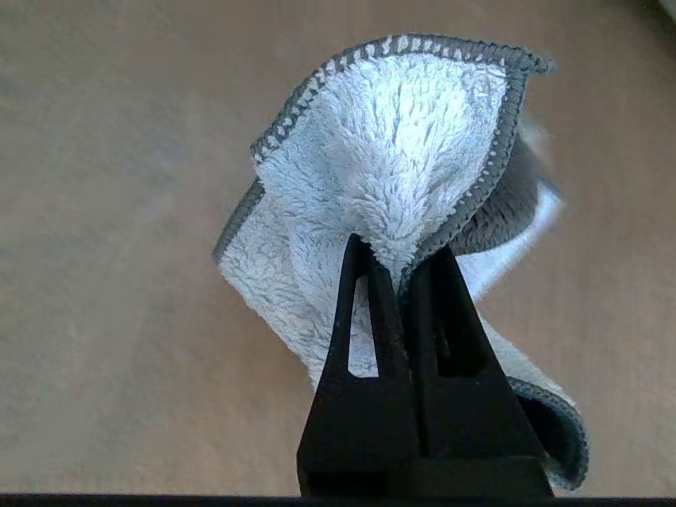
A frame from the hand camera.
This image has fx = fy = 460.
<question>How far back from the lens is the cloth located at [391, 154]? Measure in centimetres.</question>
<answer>About 9.1 centimeters.</answer>
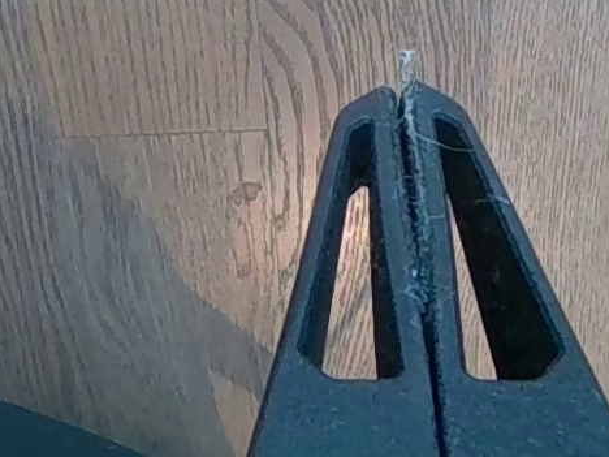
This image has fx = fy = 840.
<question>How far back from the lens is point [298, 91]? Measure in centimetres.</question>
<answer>About 46.5 centimeters.</answer>
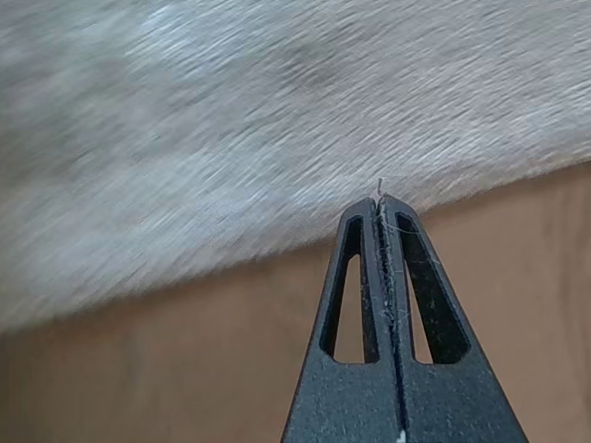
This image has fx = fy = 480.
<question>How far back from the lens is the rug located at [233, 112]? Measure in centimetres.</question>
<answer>About 40.9 centimeters.</answer>
